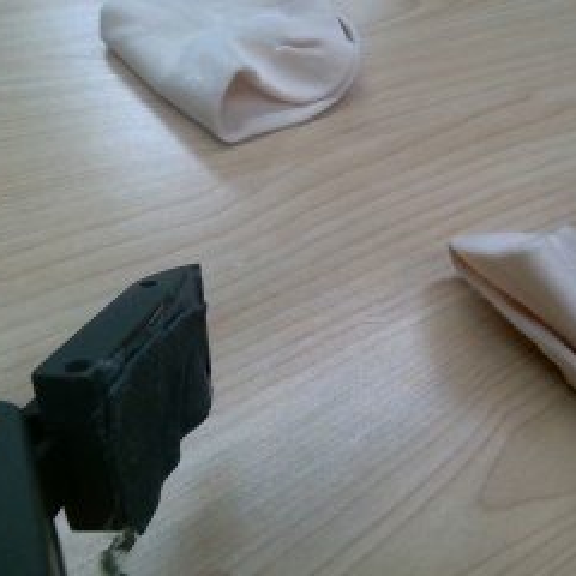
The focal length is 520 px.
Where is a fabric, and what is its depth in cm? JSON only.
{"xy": [248, 61], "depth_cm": 19.2}
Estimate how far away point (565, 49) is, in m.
0.283
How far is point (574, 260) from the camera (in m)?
0.139
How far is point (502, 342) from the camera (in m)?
0.159
